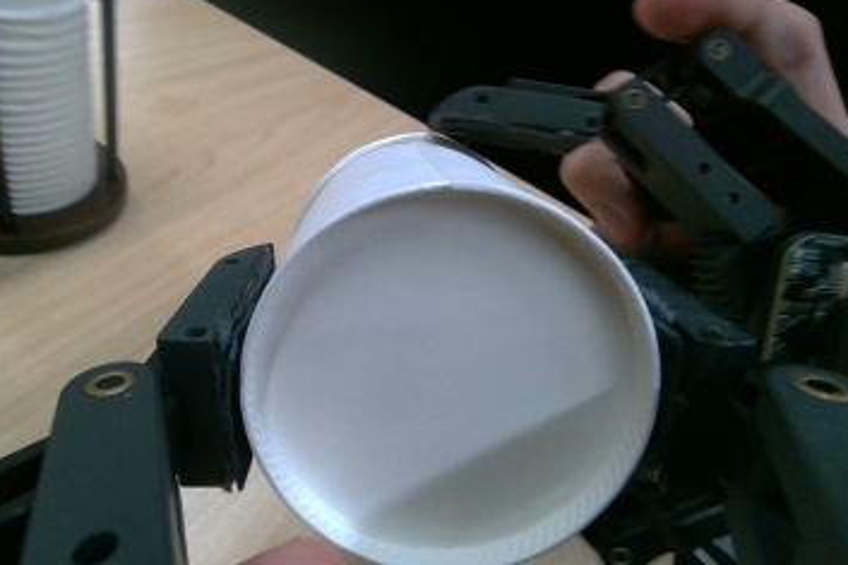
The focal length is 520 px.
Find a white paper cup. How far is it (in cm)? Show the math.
Pixel: (452, 357)
Edges: (280, 270), (621, 486)
Span in the image = √((621 - 280)² + (486 - 270)²) = 404 px
Physical span ≈ 5.8 cm
Distance = focal length · physical span / span in the image = 520 · 5.8 / 404 = 7.5 cm
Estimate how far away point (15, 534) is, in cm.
6.1
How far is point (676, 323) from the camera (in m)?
0.077
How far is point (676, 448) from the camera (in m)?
0.076
